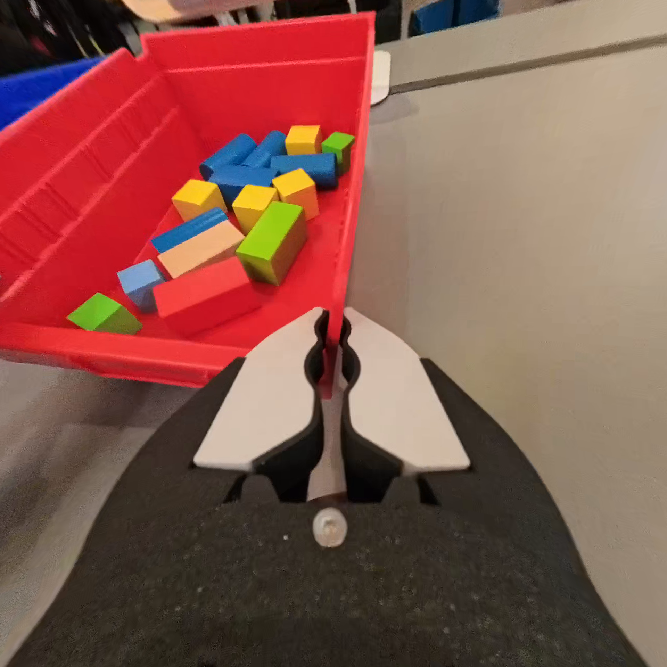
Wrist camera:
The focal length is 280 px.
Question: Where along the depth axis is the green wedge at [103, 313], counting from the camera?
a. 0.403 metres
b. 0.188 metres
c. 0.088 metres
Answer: b

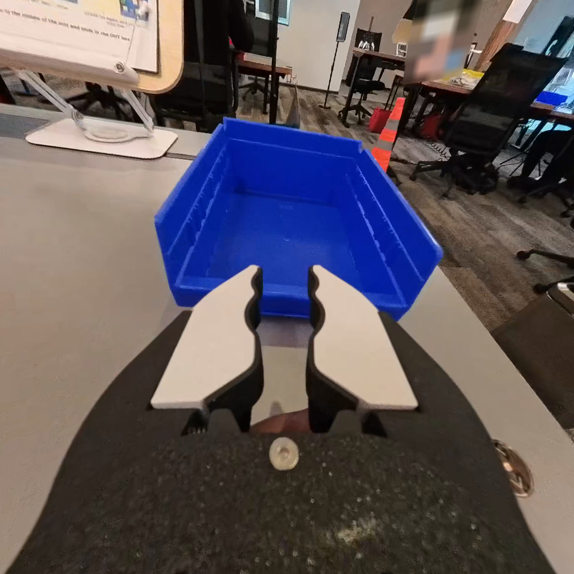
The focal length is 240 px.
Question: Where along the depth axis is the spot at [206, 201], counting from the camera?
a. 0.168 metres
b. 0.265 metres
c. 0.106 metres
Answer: b

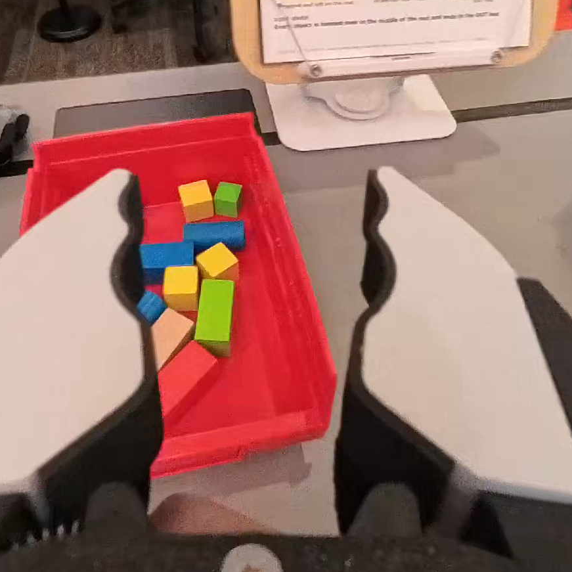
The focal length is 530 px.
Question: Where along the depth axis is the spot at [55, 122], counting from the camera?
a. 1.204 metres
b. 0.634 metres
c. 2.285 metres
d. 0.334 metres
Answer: b

